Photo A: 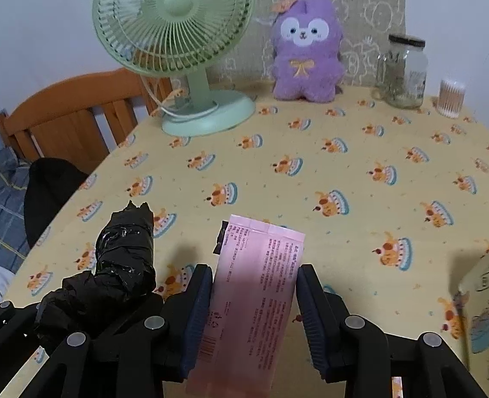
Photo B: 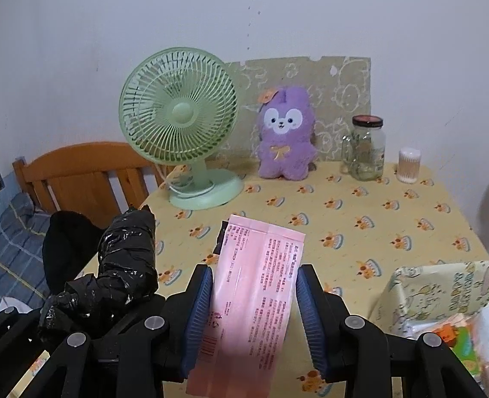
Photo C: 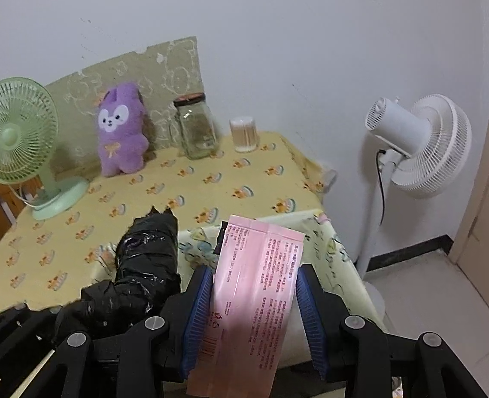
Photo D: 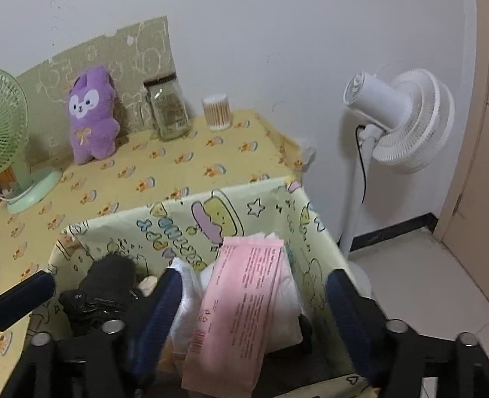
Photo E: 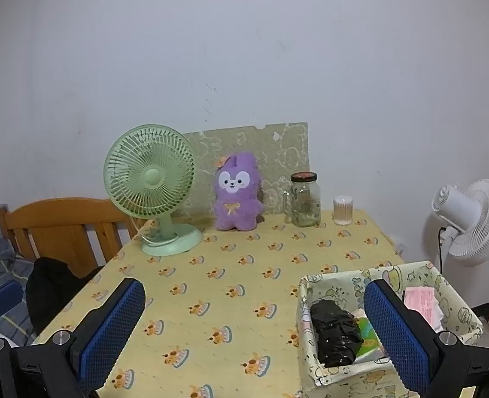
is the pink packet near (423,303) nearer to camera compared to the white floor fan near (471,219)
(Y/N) Y
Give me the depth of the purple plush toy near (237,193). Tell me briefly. Its depth is about 72.6 cm.
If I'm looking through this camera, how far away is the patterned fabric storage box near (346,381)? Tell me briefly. About 18.0 cm.
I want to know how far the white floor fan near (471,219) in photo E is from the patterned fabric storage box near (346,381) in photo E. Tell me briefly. Estimated: 71.8 cm.
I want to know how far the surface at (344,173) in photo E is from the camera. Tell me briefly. 78.2 cm, roughly.
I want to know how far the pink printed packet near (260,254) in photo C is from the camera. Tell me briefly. Depth: 12.3 cm.
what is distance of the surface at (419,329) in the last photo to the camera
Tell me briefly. Close to 6.6 cm.
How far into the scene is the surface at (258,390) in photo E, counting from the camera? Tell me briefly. Approximately 26.3 cm.
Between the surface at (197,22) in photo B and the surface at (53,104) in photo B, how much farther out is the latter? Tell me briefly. 20.2 cm more distance.
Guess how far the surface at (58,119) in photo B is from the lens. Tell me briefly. Approximately 79.9 cm.
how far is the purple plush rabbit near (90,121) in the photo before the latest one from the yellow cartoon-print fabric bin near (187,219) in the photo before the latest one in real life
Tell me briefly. Straight line: 46.9 cm.
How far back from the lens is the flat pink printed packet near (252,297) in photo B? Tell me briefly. Roughly 11.3 cm.
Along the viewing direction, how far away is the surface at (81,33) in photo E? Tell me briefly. 70.6 cm or so.
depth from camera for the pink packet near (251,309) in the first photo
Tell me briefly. 10.9 cm.
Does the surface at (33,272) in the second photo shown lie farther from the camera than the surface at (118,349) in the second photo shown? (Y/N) Y
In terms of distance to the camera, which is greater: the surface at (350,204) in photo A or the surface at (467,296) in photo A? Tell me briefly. The surface at (350,204) in photo A is further.
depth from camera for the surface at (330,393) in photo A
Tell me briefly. Maybe 13.0 cm.
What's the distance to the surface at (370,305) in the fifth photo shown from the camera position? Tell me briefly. The depth is 9.8 cm.
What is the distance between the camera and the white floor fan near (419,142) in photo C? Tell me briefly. I'd estimate 53.2 cm.
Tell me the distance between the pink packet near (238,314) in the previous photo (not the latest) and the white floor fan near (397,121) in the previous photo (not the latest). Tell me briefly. 60.5 cm or so.
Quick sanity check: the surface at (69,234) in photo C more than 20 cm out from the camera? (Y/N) Y
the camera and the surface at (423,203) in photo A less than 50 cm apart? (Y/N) Y
